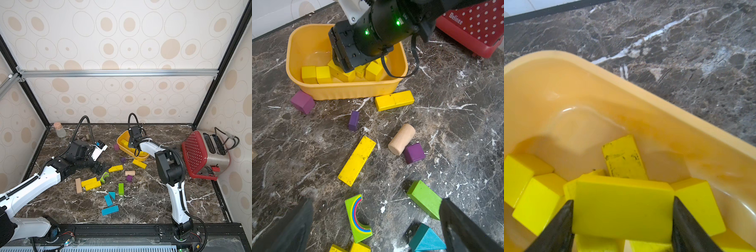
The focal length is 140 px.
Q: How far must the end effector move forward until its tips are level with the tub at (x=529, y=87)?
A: 47 millimeters
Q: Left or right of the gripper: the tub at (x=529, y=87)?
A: left
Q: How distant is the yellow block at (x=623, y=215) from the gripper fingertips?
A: 12 millimeters
